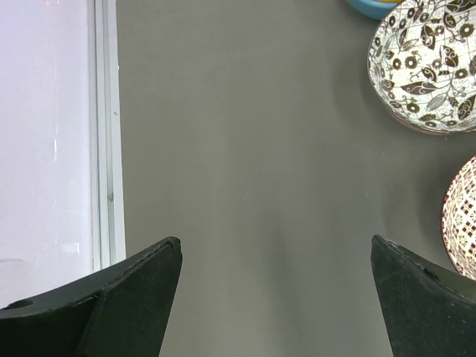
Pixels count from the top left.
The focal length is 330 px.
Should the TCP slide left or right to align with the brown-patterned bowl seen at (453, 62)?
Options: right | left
right
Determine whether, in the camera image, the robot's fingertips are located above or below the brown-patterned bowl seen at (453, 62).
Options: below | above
below
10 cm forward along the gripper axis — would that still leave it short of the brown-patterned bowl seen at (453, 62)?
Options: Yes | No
Yes
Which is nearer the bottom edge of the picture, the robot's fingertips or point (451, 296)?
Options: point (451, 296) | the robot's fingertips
point (451, 296)
